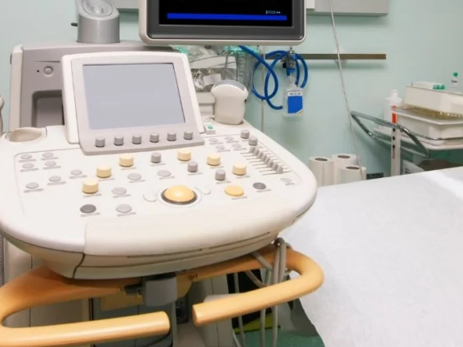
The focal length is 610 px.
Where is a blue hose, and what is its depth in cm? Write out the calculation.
Location: (268, 75)
Edge pixels: (268, 54), (272, 108)
Size in the image = sqrt((272 - 268)**2 + (108 - 54)**2) = 54 px
True size ~ 21.1 cm
Depth = focal length * true size / size in the image = 610 * 21.1 / 54 = 238.4 cm
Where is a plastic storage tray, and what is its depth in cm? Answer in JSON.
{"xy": [434, 126], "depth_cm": 225.5}
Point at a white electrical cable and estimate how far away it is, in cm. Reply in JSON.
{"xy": [342, 79], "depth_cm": 254.3}
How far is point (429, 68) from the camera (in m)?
2.649
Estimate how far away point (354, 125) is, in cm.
259.7
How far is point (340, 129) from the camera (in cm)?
258.3
